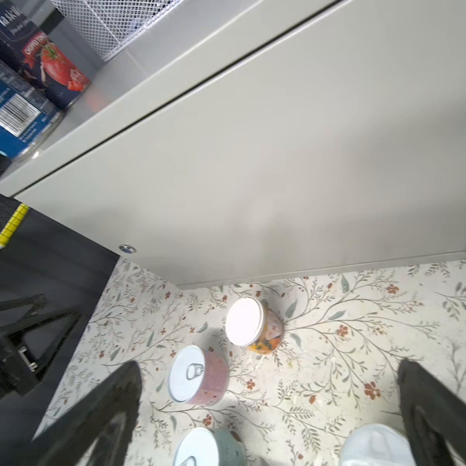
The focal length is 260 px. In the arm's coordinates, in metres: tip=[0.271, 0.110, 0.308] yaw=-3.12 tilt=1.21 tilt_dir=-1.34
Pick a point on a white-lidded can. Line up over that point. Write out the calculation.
White-lidded can: pixel (208, 447)
Going straight down, the gripper lands at: (379, 424)
Error right in the image ≈ -0.215 m
Error up in the image ≈ -0.011 m
Image right, in the arm's axes = (cos(yaw), sin(yaw)) = (cos(-3.12), sin(-3.12)) = (-1.000, -0.022)
Image up, in the arm's axes = (-sin(yaw), cos(yaw)) = (0.022, -1.000)
Move = error right · image right + error up · image up = -0.215 · (-1.000, -0.022) + (-0.011) · (0.022, -1.000) = (0.215, 0.016) m
New position = tip + move = (0.271, 0.110) + (0.215, 0.016) = (0.486, 0.126) m
Distance to move = √(0.215² + 0.016²) = 0.216 m
Already lined up (within 0.02 m)? 0.216 ≥ 0.02, so no
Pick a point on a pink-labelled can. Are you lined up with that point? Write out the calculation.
Pink-labelled can: pixel (198, 374)
Going straight down, the gripper lands at: (379, 424)
Error right in the image ≈ -0.248 m
Error up in the image ≈ 0.068 m
Image right, in the arm's axes = (cos(yaw), sin(yaw)) = (cos(-3.12), sin(-3.12)) = (-1.000, -0.022)
Image up, in the arm's axes = (-sin(yaw), cos(yaw)) = (0.022, -1.000)
Move = error right · image right + error up · image up = -0.248 · (-1.000, -0.022) + 0.068 · (0.022, -1.000) = (0.249, -0.063) m
New position = tip + move = (0.271, 0.110) + (0.249, -0.063) = (0.520, 0.047) m
Distance to move = √(0.249² + (-0.063)²) = 0.257 m
Lined up (within 0.02 m)? 0.257 ≥ 0.02, so no
